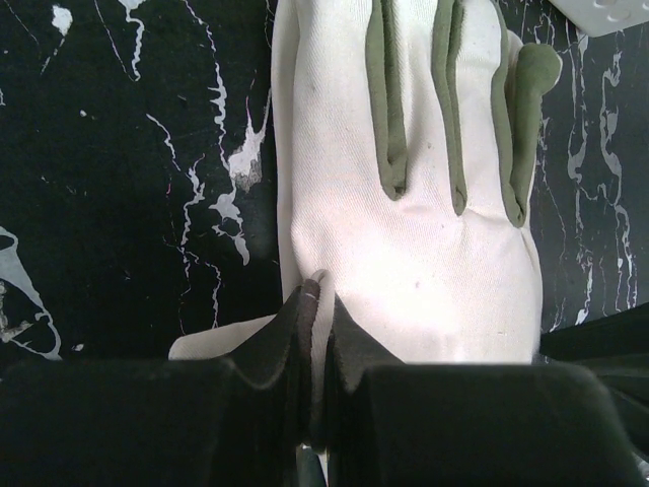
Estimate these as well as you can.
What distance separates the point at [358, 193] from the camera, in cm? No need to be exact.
14

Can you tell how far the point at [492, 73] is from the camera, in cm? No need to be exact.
16

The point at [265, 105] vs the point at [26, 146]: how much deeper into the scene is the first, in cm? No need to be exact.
3

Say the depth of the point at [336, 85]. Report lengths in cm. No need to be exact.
13

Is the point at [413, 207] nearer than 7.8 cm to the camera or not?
no

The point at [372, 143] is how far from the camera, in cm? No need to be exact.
14

